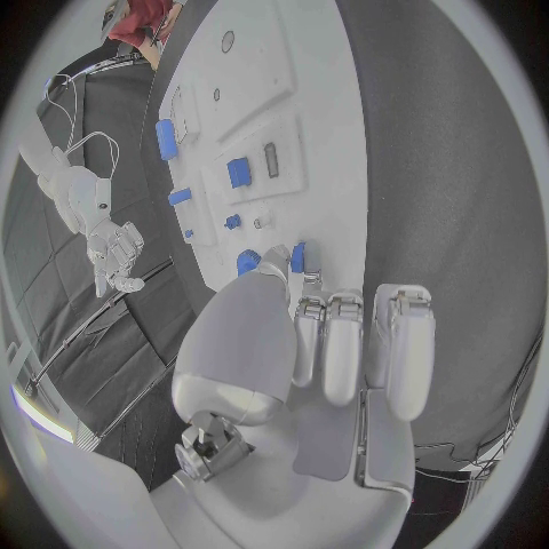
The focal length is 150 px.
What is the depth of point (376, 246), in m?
0.109
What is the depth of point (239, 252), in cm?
22.5
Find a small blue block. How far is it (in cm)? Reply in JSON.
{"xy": [239, 168], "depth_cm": 13.3}
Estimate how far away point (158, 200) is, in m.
0.466
